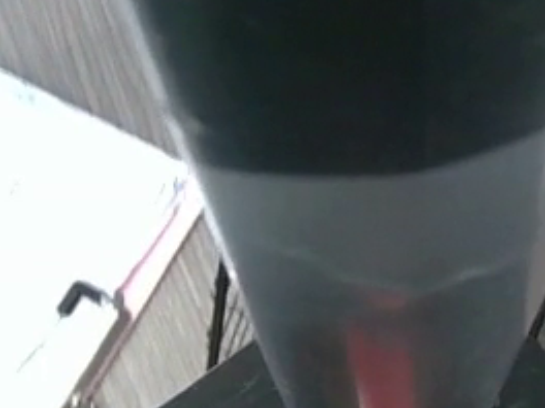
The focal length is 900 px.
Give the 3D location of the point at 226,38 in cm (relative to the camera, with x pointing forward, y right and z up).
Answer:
(4.4, -0.2, 0.8)

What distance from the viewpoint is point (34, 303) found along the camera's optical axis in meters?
0.39

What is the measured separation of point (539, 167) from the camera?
53mm

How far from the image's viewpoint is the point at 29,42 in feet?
1.42

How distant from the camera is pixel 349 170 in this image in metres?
0.05

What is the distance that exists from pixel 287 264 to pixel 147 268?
333mm

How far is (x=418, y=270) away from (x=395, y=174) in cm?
1.0

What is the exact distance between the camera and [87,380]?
37.9cm

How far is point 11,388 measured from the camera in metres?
0.38

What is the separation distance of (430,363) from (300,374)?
0.037 feet

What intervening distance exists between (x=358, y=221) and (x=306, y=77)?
0.01m

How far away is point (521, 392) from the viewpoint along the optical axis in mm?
88

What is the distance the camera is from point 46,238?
15.67 inches

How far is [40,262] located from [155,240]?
0.05 metres

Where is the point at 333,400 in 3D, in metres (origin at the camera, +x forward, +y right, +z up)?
(0.074, 0.005, -0.016)

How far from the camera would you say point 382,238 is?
0.180ft

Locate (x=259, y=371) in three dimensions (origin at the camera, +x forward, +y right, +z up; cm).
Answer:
(9.8, -0.1, -1.8)
